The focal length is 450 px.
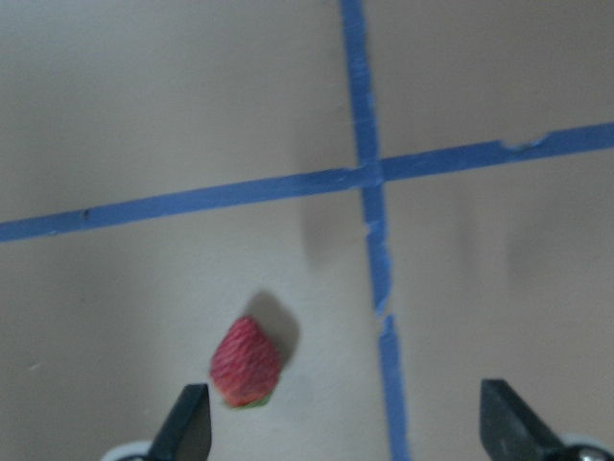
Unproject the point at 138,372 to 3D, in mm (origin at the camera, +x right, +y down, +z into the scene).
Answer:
(-87, 72, 227)

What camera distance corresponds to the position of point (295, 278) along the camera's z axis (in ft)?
0.670

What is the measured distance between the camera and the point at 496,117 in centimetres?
17.8

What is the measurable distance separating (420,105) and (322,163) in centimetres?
4.7

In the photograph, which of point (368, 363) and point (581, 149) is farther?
point (368, 363)

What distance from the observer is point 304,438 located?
0.718 ft

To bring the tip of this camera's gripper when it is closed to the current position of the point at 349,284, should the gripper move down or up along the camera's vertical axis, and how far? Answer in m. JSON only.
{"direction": "up", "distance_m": 0.034}

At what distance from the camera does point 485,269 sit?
19.0 centimetres

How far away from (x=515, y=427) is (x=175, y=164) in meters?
0.166

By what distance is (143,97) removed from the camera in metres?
0.200

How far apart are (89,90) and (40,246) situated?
82mm

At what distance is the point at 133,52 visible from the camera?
0.197 m

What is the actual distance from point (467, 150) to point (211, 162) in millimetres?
110

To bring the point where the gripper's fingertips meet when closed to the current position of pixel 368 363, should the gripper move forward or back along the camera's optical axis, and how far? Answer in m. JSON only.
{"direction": "forward", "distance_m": 0.046}

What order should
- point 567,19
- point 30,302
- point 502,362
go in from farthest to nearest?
1. point 30,302
2. point 502,362
3. point 567,19

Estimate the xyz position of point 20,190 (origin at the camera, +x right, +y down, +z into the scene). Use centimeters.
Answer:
(-14.2, -2.0, 21.9)

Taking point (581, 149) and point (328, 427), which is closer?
point (581, 149)

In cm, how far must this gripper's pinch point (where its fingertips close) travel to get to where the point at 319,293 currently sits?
5.3

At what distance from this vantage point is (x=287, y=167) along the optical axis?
195 mm

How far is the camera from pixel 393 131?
0.185 metres

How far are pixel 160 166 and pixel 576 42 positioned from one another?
17.9 centimetres

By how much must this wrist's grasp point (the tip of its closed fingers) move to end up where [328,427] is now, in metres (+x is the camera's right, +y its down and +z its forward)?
(-0.002, 0.037, 0.055)

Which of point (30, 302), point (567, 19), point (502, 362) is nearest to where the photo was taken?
point (567, 19)

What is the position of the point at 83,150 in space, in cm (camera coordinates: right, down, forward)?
(-10.6, -3.8, 21.0)

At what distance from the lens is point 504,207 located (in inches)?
7.25

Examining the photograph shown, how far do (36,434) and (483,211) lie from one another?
0.856 ft
